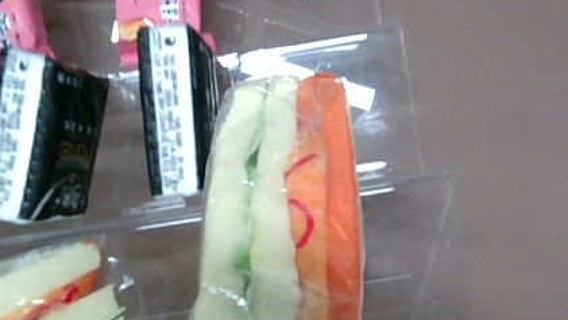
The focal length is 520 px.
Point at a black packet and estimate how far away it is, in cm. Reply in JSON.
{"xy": [47, 105], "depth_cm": 22.3}
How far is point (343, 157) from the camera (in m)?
0.14
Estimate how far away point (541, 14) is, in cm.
37.2
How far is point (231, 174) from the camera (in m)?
0.14
